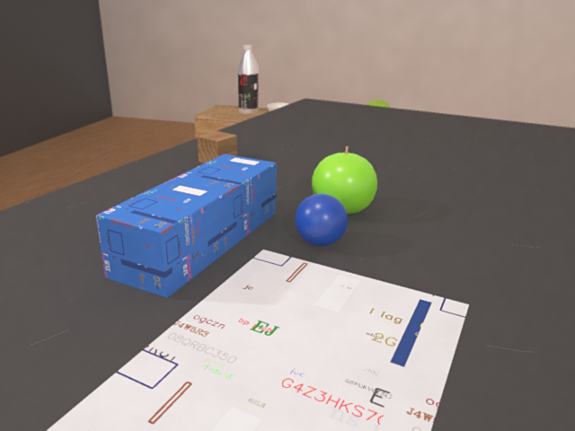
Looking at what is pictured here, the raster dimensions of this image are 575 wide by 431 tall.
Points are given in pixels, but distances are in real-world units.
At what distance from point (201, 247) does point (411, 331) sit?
0.207m

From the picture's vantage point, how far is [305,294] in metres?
0.445

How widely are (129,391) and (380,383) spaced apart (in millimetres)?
174

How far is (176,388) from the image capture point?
334mm

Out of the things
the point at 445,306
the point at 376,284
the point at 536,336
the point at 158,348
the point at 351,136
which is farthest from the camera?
the point at 351,136

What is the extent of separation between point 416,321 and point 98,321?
0.267m

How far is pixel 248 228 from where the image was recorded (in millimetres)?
552

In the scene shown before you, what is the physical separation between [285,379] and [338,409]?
4.4 centimetres

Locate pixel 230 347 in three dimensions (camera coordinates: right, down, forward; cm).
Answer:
(-4.4, 10.2, 37.6)

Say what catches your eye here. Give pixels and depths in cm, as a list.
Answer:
- box [186,223]: 43.8 cm
- ball [321,219]: 50.1 cm
- cube [216,145]: 75.7 cm

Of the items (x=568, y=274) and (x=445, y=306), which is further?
(x=568, y=274)

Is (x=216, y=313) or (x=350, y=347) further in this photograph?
(x=216, y=313)

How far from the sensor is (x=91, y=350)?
36.7 cm

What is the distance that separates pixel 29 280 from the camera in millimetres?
455

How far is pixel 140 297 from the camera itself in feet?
1.424

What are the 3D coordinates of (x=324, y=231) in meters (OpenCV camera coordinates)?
(0.038, 0.016, 0.503)

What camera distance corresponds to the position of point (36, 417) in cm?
30.7

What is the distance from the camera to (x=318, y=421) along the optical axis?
31.2 centimetres
